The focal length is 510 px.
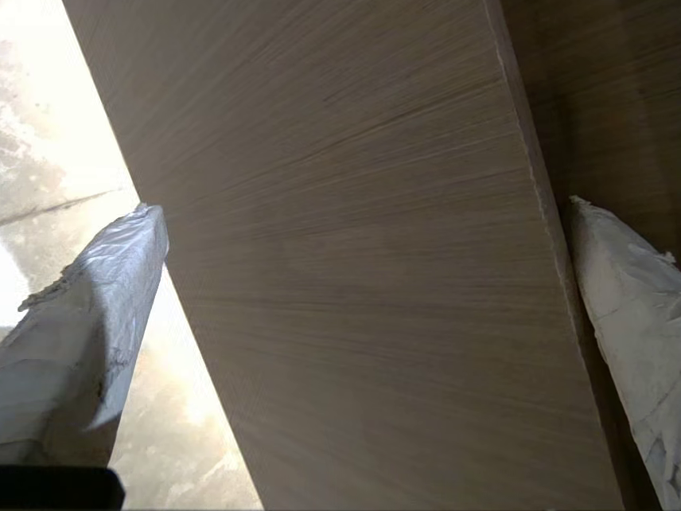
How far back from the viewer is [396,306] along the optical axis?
0.489 ft

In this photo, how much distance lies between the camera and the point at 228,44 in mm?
166

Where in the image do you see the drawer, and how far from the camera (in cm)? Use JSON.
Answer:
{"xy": [352, 282], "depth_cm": 16.2}

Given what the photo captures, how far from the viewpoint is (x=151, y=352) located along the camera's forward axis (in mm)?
498

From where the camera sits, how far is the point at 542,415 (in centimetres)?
12.2

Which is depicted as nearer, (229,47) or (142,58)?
(229,47)

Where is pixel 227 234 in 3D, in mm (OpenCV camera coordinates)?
(-49, -9, 218)

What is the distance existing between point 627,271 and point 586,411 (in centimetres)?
3.8

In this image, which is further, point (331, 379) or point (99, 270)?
point (331, 379)

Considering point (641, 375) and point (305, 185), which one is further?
point (305, 185)

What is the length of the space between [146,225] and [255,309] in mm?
118

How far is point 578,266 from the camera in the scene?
4.06 inches

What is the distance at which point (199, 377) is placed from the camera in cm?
51.8

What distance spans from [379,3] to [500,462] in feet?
0.397

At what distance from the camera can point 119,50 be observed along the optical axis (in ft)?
0.776

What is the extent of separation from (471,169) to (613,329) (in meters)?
0.043

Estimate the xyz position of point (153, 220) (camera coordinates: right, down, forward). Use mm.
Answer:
(-42, -8, 112)

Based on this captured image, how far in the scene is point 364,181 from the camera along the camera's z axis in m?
0.141
